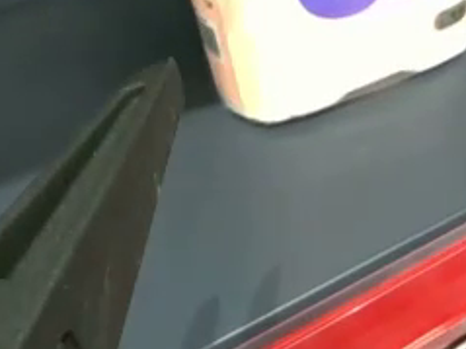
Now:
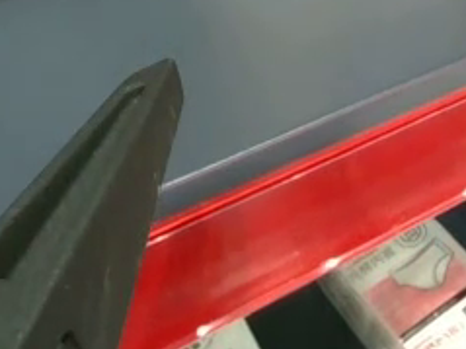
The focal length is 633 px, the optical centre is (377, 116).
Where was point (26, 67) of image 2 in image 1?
hidden
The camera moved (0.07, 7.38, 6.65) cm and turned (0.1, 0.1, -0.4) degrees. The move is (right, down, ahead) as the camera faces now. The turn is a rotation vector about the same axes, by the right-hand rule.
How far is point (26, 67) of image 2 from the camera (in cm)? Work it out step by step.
Match in image 1: hidden, so can't triangulate
Estimated depth ≈ 25.0 cm
